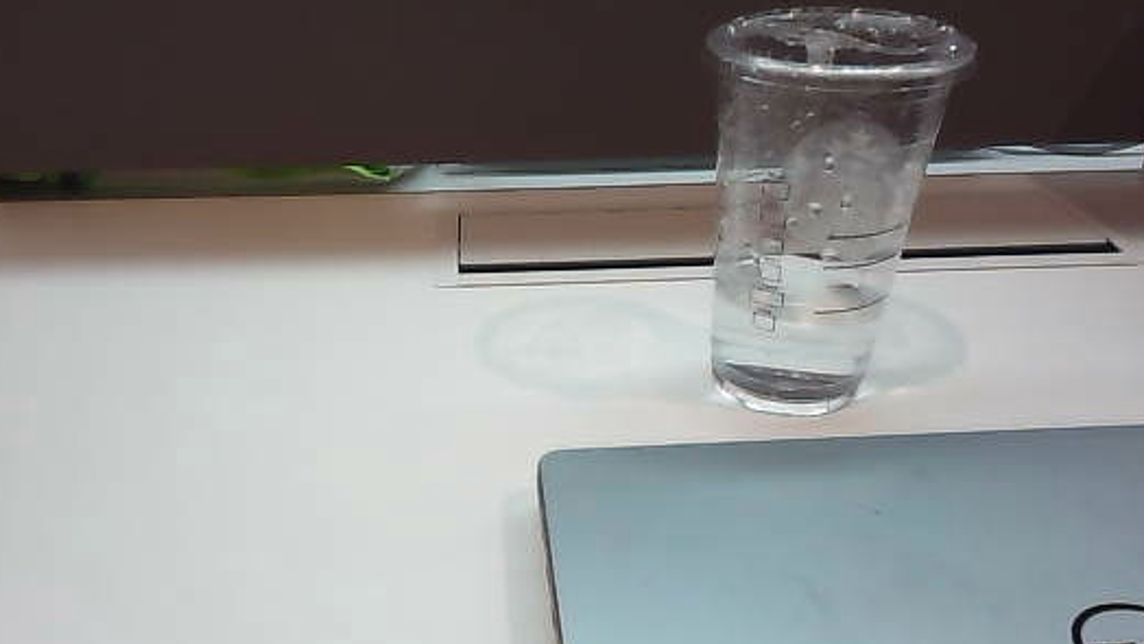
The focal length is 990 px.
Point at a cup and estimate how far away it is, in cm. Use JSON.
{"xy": [832, 92], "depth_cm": 34.5}
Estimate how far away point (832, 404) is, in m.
0.426
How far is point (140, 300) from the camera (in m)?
0.534
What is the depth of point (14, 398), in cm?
44.8
